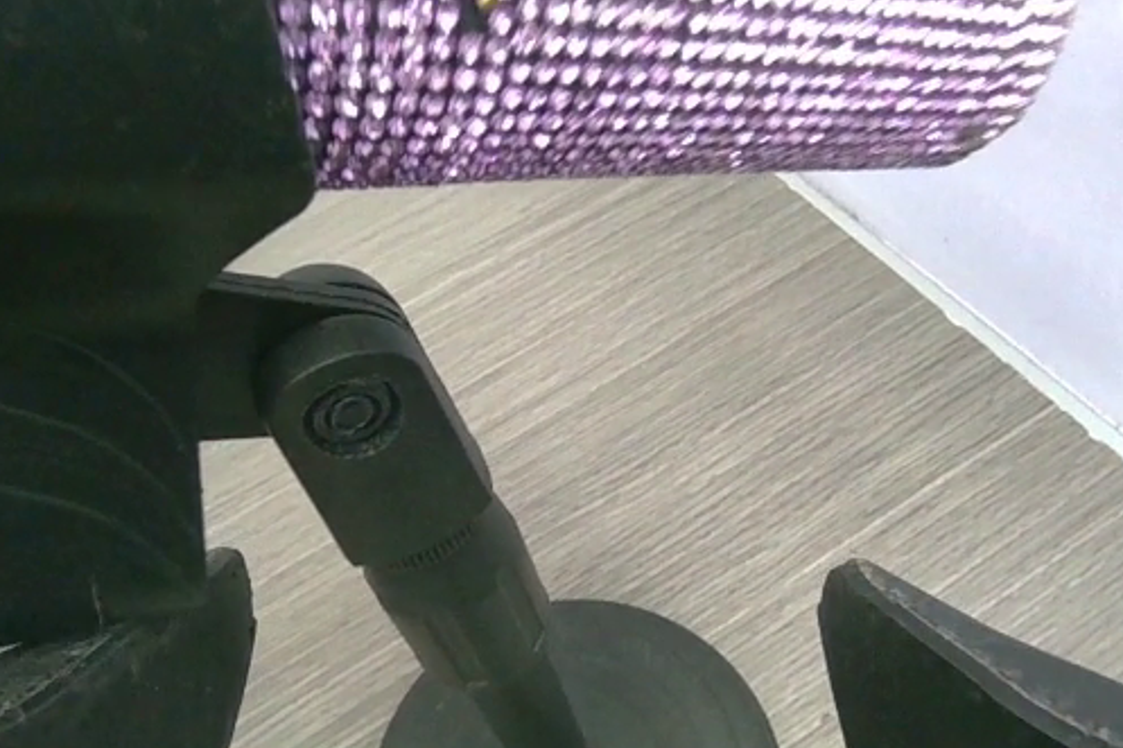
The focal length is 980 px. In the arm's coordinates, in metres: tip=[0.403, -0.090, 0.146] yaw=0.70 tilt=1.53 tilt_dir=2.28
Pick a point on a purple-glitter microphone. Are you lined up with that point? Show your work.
Purple-glitter microphone: at (520, 44)
Where the gripper would land if lowered vertically: (533, 582)
Offset right in the picture ≈ 0.016 m
Offset up in the picture ≈ -0.008 m (measured in the arm's xy plane; from this camera angle, the point appears above the landing spot)
Picture right, in the arm's axes = (cos(yaw), sin(yaw)) = (cos(0.70), sin(0.70)) = (0.765, 0.644)
Picture up, in the arm's axes = (-sin(yaw), cos(yaw)) = (-0.644, 0.765)
Move = offset right × picture right + offset up × picture up = 0.016 × (0.765, 0.644) + (-0.008) × (-0.644, 0.765) = (0.017, 0.004) m
New position = tip + move = (0.403, -0.090) + (0.017, 0.004) = (0.420, -0.086) m
Length of the move = √(0.017² + 0.004²) = 0.017 m
Lined up (within 0.02 m)? 0.017 < 0.02, so yes
